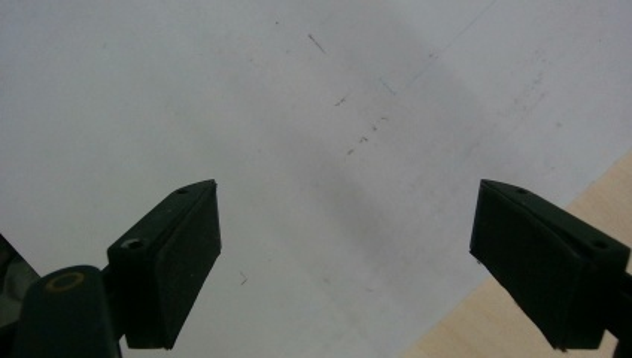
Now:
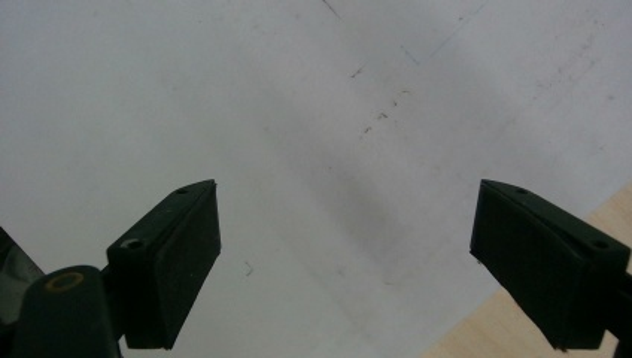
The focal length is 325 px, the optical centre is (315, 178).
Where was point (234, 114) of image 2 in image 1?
[231, 137]
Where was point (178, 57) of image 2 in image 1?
[180, 85]
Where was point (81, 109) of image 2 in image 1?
[89, 132]
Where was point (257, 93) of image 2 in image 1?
[251, 118]
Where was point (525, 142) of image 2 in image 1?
[488, 163]
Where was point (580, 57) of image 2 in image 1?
[532, 90]
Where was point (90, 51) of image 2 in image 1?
[99, 79]
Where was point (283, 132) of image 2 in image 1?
[275, 153]
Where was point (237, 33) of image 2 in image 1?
[234, 65]
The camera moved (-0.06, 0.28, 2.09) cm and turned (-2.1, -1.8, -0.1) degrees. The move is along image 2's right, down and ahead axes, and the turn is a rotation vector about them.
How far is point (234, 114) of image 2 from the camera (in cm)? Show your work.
In image 1: (231, 137)
Lens distortion: small
Corrected for the turn = (231, 137) rotated by (2.1, 1.8, 0.1) degrees = (241, 125)
Shift in y = 125 - 114 = 11 px
Pixels from centre = 125 - 178 = -53 px
Depth = (focal length * move down - pixels from centre * move ahead) / shift = (325 * 0.28 - (-53) * 2.09) / 11 = (91 - (-110.77)) / 11 = 201.77 / 11 = 18.3 cm
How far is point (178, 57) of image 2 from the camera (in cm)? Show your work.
In image 1: (180, 85)
Lens distortion: small
Corrected for the turn = (180, 85) rotated by (2.1, 1.8, 0.1) degrees = (191, 73)
Shift in y = 73 - 57 = 16 px
Pixels from centre = 73 - 178 = -105 px
Depth = (focal length * move down - pixels from centre * move ahead) / shift = (325 * 0.28 - (-105) * 2.09) / 16 = (91 - (-219.45)) / 16 = 310.45 / 16 = 19.4 cm
